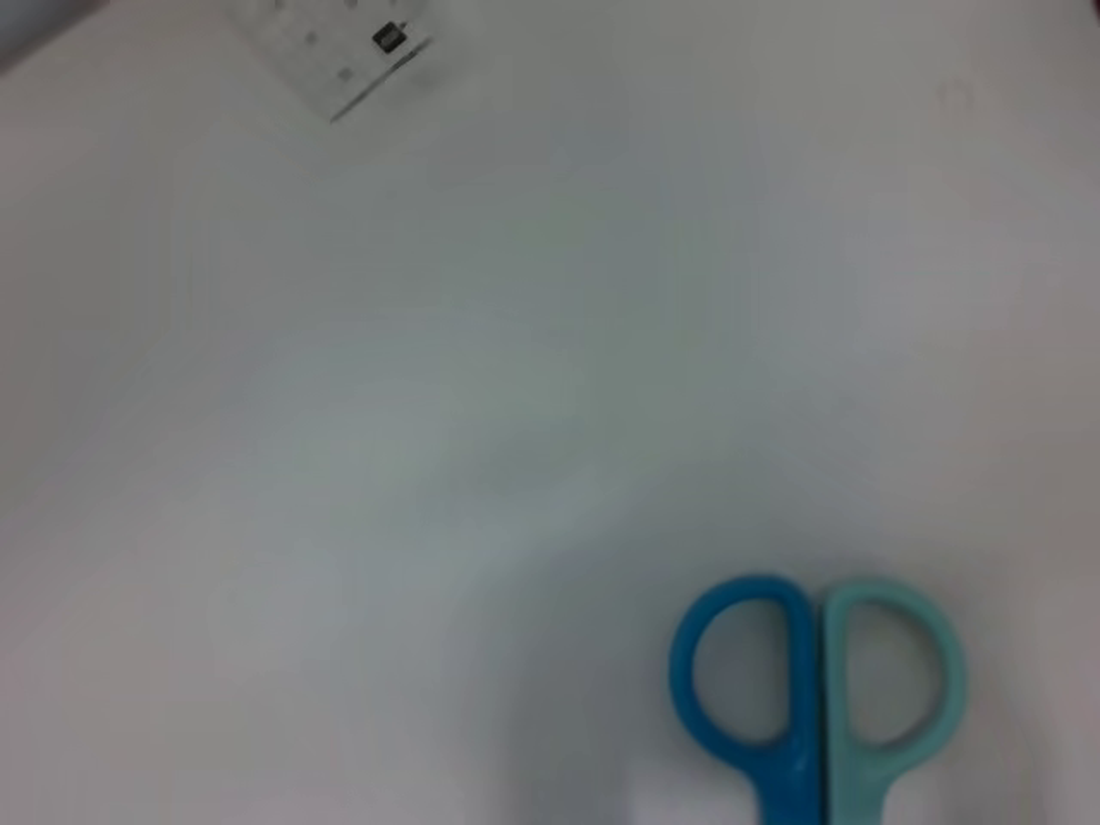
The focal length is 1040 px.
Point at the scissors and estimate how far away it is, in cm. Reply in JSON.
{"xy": [815, 774], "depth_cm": 18.4}
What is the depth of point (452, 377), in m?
0.201
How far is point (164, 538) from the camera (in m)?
0.198
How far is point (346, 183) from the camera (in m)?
0.206
